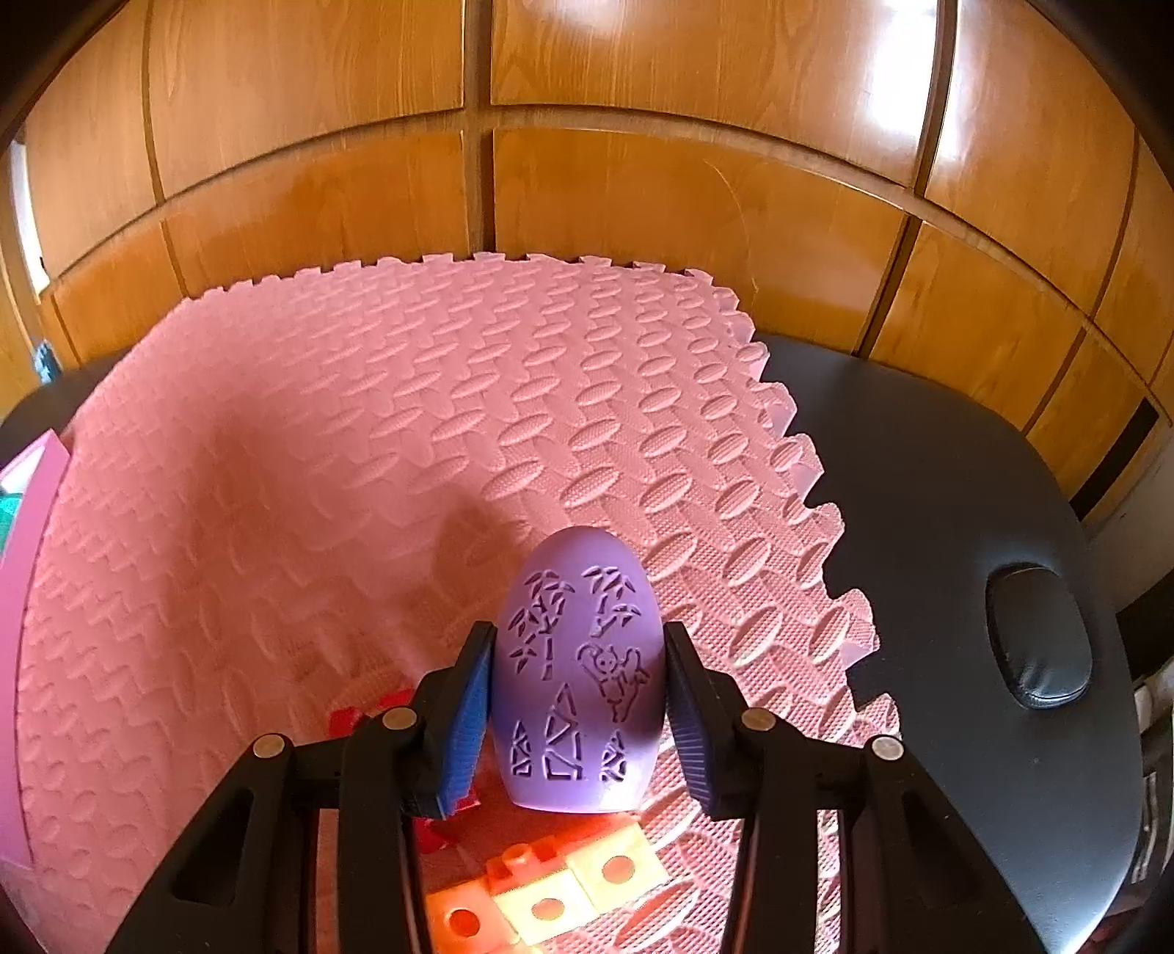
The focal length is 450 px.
Operator: The purple egg-shaped shell width? [centimeters]
Robot: The purple egg-shaped shell: about 4.1cm.
Operator: What distance is the purple egg-shaped shell from the camera at? [centimeters]
Robot: Estimated at 9.8cm.
Operator: If I'm looking through this camera, how far away is the pink foam mat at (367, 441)? [centimeters]
Robot: I'd say 19.2cm.
